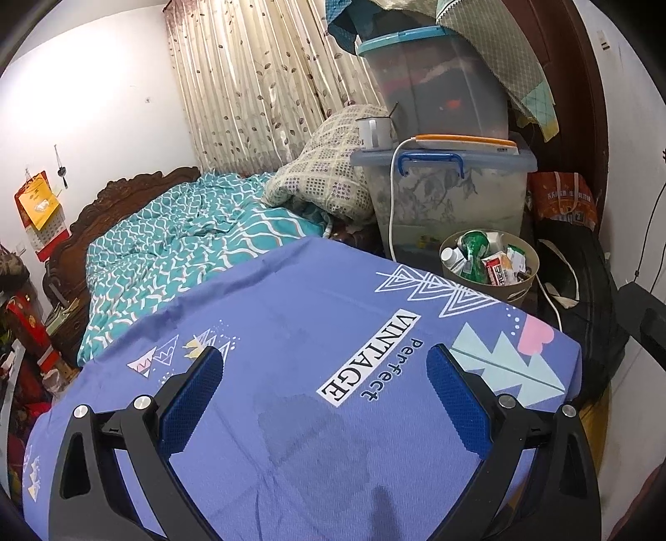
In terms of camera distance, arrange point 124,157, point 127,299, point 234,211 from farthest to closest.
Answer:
point 124,157, point 234,211, point 127,299

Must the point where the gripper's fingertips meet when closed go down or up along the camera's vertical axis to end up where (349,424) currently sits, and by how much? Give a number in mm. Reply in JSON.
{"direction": "down", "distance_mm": 114}

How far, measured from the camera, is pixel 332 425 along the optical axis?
0.779ft

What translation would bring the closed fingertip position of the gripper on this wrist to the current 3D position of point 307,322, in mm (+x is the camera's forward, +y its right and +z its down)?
(261, -29, 31)

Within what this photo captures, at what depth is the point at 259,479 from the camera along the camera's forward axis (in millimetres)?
194

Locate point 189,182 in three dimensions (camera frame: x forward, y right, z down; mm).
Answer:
(1976, -1254, -891)

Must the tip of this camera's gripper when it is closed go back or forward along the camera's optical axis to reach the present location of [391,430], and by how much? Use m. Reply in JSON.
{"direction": "forward", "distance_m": 0.085}

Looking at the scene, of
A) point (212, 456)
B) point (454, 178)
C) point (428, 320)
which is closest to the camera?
point (212, 456)

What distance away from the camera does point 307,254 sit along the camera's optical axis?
0.583m

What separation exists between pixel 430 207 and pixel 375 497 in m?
0.577

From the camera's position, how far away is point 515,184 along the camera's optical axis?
404 mm

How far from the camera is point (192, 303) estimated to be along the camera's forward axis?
1.717 ft

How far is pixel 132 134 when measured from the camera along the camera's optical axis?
147.1 centimetres

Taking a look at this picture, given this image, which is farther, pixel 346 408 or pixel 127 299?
pixel 127 299

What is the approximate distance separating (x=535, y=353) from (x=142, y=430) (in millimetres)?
353

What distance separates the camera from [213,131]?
1767mm

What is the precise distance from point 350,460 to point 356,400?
71 millimetres

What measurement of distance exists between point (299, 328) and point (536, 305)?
624 millimetres

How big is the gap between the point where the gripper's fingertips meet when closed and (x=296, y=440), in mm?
169

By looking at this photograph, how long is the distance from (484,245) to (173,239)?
1408mm

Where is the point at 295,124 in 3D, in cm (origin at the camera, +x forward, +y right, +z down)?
(134.0, -18.6, -94.2)

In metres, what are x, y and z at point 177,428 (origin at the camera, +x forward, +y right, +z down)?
(0.064, -0.050, 0.050)

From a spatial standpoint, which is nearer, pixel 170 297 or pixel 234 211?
pixel 170 297

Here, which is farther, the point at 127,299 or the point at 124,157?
the point at 124,157

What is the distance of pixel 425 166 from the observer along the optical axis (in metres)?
0.480

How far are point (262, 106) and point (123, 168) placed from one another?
4.403ft

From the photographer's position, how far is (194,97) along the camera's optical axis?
5.311ft
